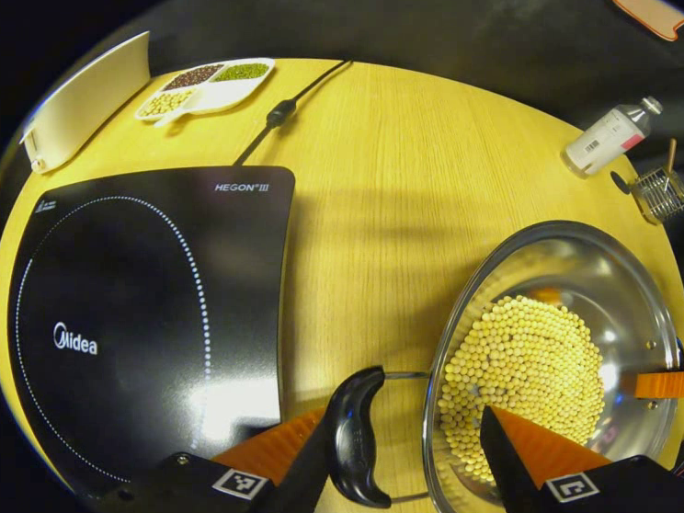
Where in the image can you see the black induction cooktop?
(137, 312)

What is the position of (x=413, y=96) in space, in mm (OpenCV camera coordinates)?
(73, -228, 310)

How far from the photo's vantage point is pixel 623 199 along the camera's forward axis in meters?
0.297

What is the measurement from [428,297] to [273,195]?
0.134 metres

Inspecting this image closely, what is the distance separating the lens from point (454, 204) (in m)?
0.244

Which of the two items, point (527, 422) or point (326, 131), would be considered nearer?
point (527, 422)

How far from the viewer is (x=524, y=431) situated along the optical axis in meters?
0.088

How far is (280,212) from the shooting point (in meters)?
0.173

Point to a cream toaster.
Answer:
(82,105)

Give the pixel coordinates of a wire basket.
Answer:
[663, 194]

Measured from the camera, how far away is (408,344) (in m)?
0.188

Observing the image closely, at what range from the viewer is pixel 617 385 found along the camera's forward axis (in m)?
0.159

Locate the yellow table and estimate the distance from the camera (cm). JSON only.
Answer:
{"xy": [376, 229], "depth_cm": 22.5}

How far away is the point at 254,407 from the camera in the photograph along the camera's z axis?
12.4 centimetres

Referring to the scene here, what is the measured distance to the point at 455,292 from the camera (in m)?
0.208

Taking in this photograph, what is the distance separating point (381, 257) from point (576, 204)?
0.266 meters

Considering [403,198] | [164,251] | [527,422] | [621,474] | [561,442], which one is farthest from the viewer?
[403,198]

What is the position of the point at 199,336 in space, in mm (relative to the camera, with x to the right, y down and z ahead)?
(-77, 43, 136)

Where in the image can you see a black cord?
[284, 109]

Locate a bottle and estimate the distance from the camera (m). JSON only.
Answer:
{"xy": [606, 137], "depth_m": 0.214}

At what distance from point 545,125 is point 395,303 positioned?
409mm

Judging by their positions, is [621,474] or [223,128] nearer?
[621,474]

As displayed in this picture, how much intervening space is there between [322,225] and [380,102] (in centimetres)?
19.6
